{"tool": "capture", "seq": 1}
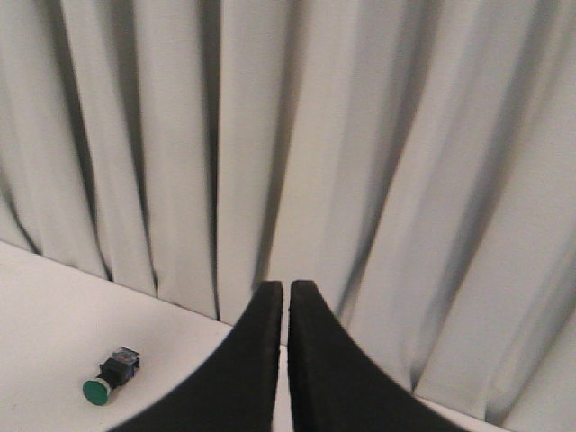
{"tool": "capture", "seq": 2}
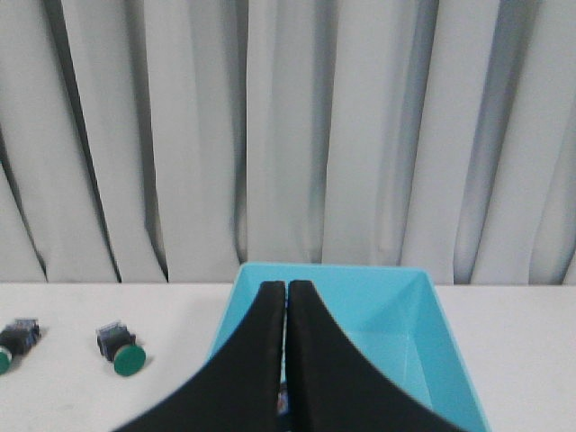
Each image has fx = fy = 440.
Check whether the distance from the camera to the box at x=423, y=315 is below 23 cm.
nope

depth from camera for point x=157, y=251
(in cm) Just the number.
70.0

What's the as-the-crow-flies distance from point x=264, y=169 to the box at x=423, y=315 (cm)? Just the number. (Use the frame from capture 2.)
27.6

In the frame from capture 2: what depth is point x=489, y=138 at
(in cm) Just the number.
60.8

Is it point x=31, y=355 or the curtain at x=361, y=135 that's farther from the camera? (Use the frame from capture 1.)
point x=31, y=355

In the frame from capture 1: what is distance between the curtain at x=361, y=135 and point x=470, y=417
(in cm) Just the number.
44.7

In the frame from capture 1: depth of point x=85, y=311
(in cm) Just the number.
73.3

